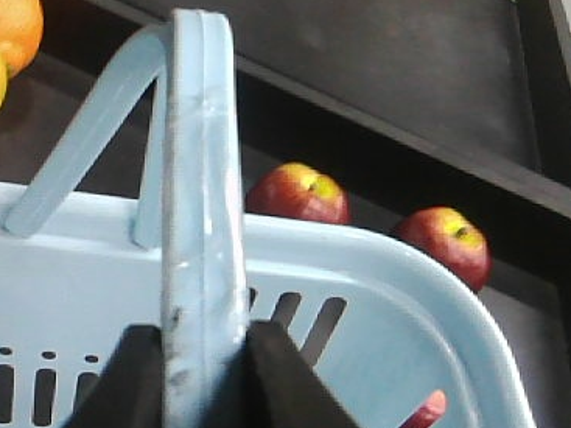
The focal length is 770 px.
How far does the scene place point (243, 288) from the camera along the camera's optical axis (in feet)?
0.385

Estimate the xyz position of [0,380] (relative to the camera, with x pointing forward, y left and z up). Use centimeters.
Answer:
(29.6, 11.1, -6.5)

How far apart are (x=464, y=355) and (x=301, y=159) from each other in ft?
1.521

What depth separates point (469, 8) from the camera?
1237mm

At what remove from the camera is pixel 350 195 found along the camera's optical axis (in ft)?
2.332

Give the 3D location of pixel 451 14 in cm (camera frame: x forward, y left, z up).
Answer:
(119.1, -25.0, 30.2)

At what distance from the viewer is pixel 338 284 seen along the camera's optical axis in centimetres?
25.9

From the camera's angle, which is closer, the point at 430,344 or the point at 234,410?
the point at 234,410

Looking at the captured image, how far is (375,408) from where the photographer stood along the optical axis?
0.274 meters

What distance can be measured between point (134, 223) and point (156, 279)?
0.022 m

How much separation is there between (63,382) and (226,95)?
188 millimetres

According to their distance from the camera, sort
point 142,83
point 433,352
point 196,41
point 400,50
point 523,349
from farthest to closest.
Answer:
1. point 400,50
2. point 523,349
3. point 433,352
4. point 142,83
5. point 196,41

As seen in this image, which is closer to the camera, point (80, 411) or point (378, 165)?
point (80, 411)

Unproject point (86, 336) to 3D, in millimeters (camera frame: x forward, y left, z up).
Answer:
(274, 71, -44)

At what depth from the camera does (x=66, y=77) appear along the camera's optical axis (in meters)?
0.670

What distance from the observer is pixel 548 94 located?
3.286ft

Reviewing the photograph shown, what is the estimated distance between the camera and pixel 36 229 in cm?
24.0

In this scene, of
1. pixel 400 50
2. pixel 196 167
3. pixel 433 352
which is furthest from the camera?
pixel 400 50

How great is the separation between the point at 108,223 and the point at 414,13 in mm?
962

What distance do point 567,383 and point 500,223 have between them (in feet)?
0.482

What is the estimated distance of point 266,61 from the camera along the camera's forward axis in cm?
69.4

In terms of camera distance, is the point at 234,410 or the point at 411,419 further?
the point at 411,419
